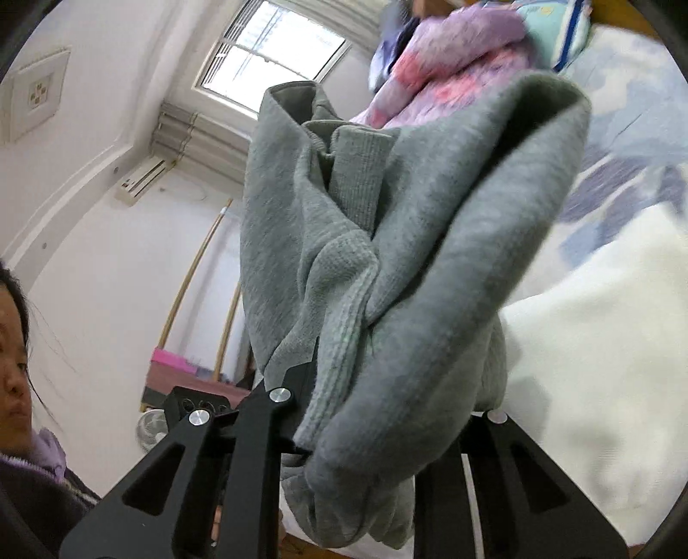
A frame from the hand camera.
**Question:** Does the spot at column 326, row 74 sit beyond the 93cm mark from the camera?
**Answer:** Yes

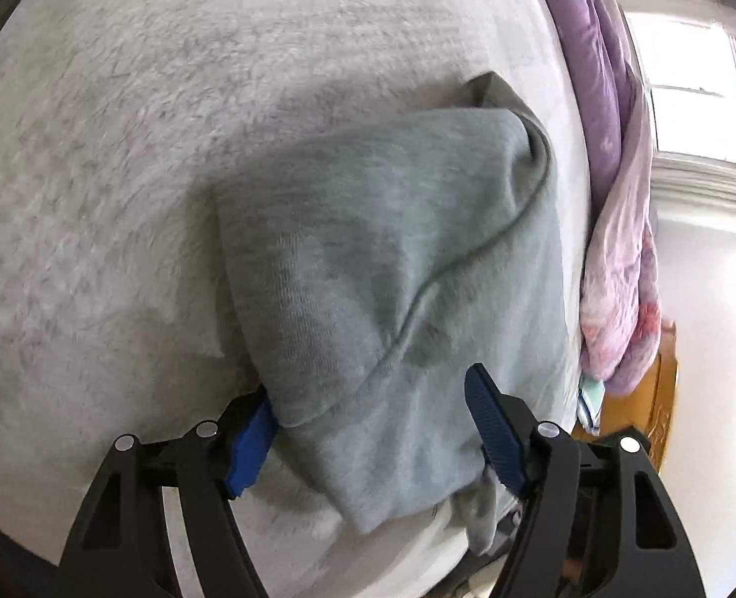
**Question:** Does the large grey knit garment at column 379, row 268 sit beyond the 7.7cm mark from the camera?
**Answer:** Yes

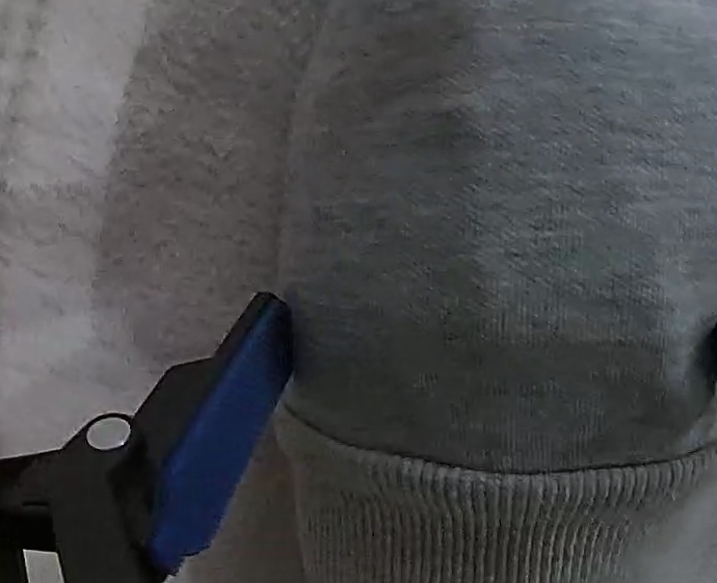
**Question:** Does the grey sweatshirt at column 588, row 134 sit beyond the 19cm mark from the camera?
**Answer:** No

